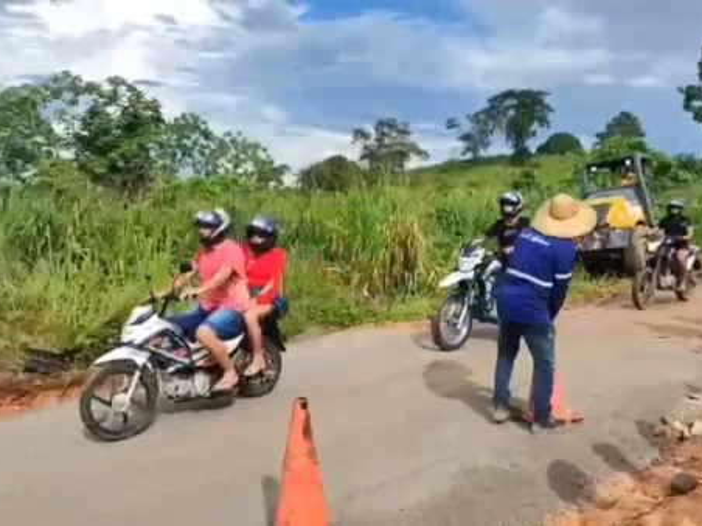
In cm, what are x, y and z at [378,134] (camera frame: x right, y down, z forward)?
(60, -286, 2131)

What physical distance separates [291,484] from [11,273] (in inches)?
253

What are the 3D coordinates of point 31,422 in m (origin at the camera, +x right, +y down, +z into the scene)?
(-2.63, 1.32, 8.04)

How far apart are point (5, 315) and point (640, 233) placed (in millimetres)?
10599

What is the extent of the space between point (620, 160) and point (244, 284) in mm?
11746

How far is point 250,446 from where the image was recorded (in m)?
7.07

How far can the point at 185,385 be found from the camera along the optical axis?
759cm

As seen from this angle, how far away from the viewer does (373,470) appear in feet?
21.2

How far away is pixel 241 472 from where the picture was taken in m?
6.50

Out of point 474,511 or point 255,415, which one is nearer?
point 474,511

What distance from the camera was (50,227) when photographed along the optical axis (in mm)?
11527

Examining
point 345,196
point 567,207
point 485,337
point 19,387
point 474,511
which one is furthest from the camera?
point 345,196

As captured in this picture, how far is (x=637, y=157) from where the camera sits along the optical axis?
1756 cm

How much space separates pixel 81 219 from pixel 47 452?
5.22 metres

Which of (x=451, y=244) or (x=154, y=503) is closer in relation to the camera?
(x=154, y=503)

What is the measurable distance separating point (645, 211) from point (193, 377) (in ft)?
39.3

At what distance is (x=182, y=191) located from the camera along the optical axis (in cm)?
1579

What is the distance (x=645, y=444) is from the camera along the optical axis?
24.1ft

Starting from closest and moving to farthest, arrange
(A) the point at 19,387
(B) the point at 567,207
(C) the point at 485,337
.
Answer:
(B) the point at 567,207 → (A) the point at 19,387 → (C) the point at 485,337

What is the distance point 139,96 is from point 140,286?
352 inches

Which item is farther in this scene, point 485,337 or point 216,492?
point 485,337

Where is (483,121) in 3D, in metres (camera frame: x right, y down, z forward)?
(6.71, -7.14, 48.29)

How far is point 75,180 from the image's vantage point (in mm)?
14720
